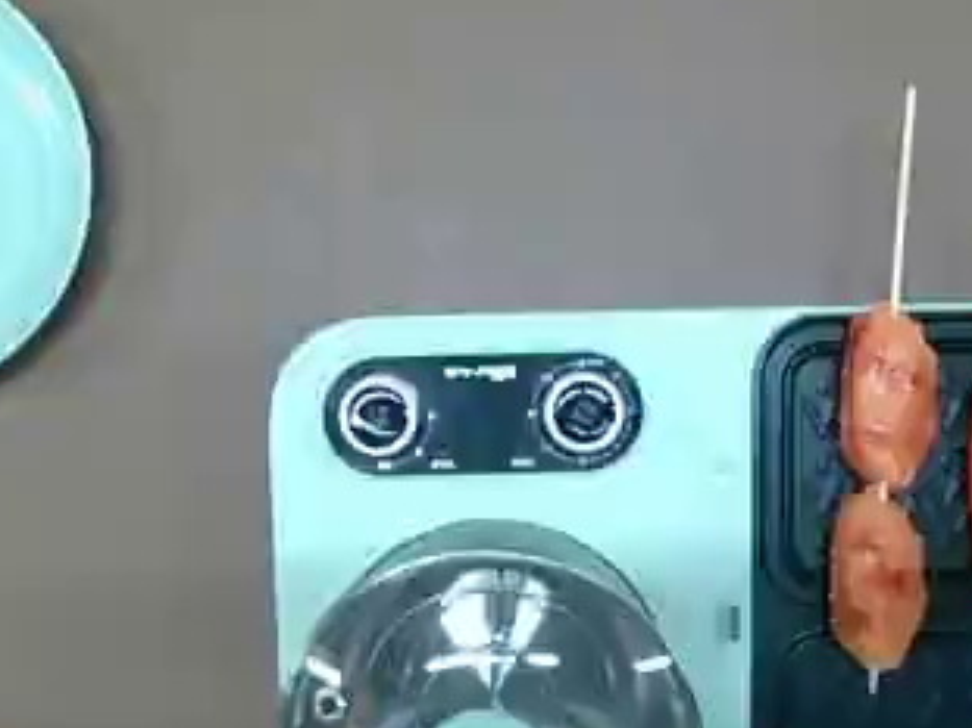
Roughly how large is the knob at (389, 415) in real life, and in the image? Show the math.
Real span ≈ 3.6 cm
Edge pixels: (335, 415), (420, 415)
Apparent span = 420 - 335 = 85 px
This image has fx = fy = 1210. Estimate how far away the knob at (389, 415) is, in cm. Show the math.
Depth = focal length * real span / apparent span = 1210 * 3.6 / 85 = 51.2 cm
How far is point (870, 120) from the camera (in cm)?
54.7
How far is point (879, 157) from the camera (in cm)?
54.9
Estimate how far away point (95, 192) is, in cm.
56.5
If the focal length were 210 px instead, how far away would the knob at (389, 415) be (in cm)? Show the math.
Depth = focal length * real span / apparent span = 210 * 3.6 / 85 = 8.9 cm
